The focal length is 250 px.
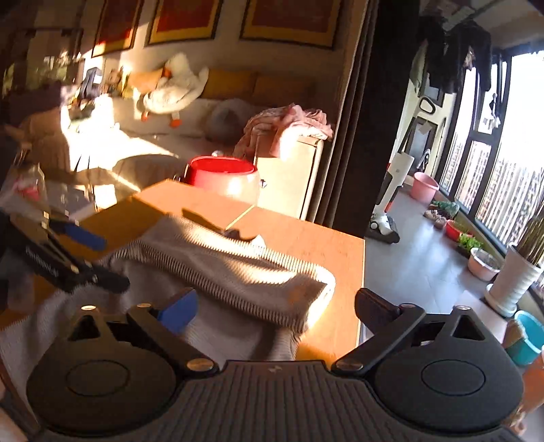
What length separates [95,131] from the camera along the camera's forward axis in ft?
4.788

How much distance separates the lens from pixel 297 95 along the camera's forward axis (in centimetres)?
152.5

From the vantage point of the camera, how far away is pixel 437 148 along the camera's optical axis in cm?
322.6

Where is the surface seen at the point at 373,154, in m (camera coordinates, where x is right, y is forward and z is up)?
(0.543, 1.283, 0.421)

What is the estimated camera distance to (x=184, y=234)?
0.375 metres

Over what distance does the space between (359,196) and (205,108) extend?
1.149m

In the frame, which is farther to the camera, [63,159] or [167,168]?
[63,159]

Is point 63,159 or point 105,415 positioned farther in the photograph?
point 63,159

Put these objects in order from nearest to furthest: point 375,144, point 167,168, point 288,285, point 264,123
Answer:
point 288,285, point 264,123, point 167,168, point 375,144

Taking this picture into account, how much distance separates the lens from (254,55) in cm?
150.8

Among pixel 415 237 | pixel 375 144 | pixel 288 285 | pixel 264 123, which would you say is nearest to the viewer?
pixel 288 285

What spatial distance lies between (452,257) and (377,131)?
134.1 cm

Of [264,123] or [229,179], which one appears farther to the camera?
[264,123]

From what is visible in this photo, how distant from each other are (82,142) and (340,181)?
1644 millimetres

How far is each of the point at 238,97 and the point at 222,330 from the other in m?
1.678

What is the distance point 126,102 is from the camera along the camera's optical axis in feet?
5.463

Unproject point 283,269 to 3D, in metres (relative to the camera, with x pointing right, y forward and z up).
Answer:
(0.012, 0.342, -0.052)

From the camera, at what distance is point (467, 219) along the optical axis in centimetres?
223.1

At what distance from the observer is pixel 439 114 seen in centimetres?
299.3

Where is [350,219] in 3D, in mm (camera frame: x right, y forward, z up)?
(455, 1495, 68)

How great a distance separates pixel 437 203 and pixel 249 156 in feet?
9.371

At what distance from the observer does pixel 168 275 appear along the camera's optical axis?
0.320 metres

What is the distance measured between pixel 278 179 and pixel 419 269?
122.1cm
